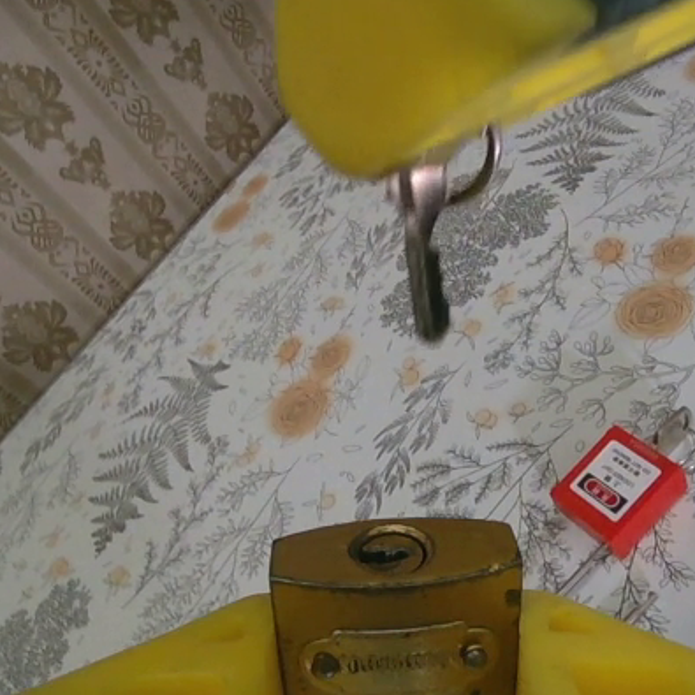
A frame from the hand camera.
Not the length, the width: how wide is the square red tag? A rough figure will do.
=> 5 cm.
Distance of the square red tag at (618, 488) relative to the key at (426, 263)? A rough figure will do.
=> 24 cm.
Which has more distance from the camera: the square red tag or the brass padlock?
=> The square red tag.
